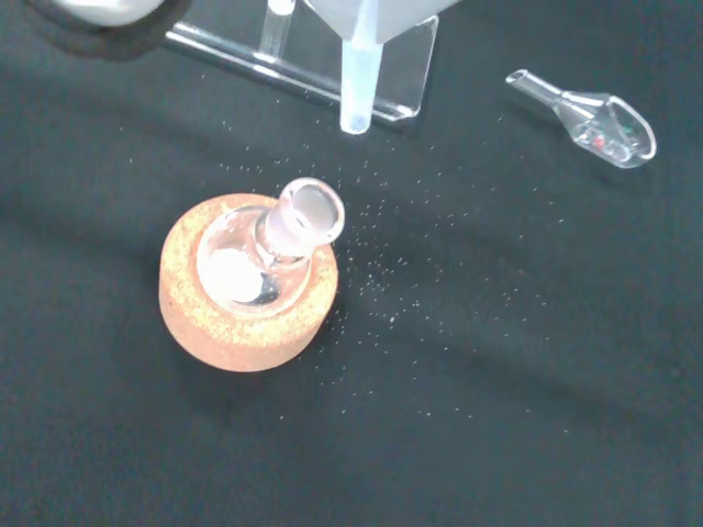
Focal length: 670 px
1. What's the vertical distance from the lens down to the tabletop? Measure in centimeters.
Around 29.5 cm
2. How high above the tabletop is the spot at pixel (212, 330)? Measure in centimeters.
Around 3.0 cm
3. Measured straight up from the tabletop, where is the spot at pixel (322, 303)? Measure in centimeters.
Around 3.0 cm
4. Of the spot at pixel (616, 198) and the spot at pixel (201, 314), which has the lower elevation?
The spot at pixel (616, 198)
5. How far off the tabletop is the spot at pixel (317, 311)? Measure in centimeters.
Around 3.0 cm
